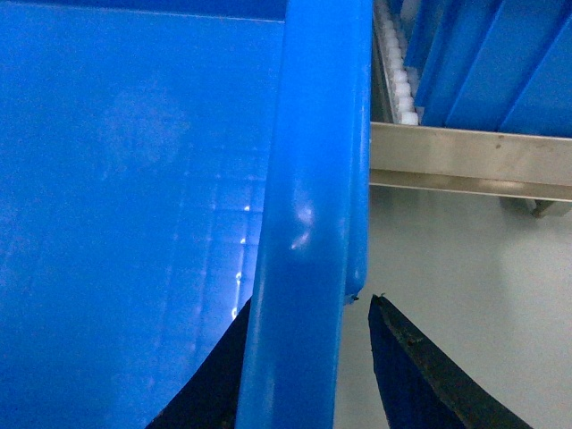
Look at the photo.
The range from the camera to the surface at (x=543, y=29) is 323 millimetres.
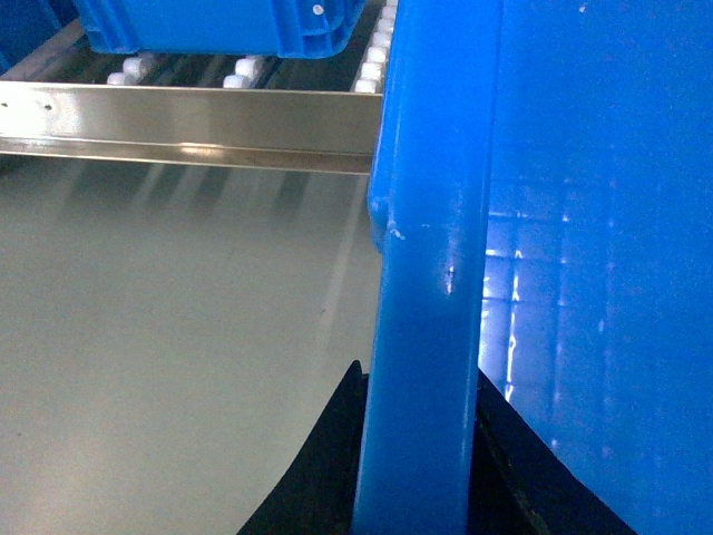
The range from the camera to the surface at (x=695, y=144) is 218 millimetres.
